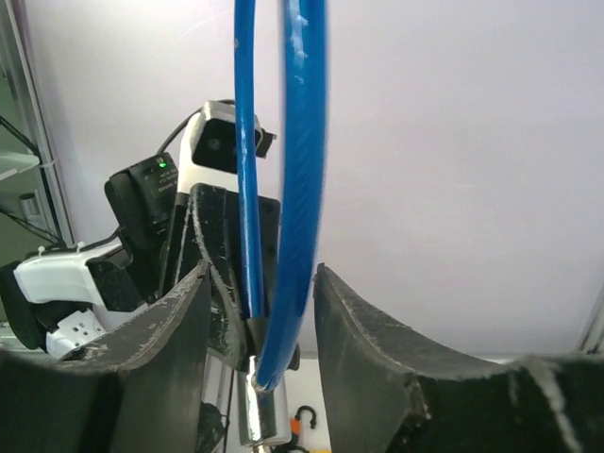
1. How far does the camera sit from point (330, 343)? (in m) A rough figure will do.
I'd estimate 0.11 m.
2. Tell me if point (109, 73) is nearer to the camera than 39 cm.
No.
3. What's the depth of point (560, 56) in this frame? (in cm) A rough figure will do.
Its depth is about 62 cm.
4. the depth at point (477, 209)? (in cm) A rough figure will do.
73 cm, roughly.
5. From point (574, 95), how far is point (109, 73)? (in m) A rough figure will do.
Best guess: 0.71 m.
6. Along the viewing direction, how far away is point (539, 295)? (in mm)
Estimated at 823 mm.
